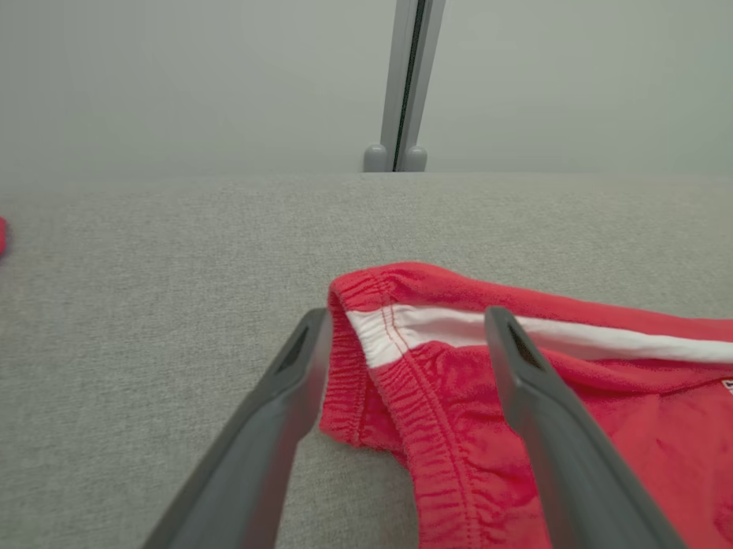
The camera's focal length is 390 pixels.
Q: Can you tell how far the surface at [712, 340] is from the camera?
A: 16.2 centimetres.
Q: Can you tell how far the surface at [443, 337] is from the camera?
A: 14.2 centimetres.
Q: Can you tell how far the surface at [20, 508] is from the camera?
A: 14.4 centimetres.
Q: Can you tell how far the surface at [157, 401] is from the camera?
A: 17.5 centimetres.
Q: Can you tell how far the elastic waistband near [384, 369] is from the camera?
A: 13.4 centimetres.
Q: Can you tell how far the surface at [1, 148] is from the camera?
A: 56.8 centimetres.
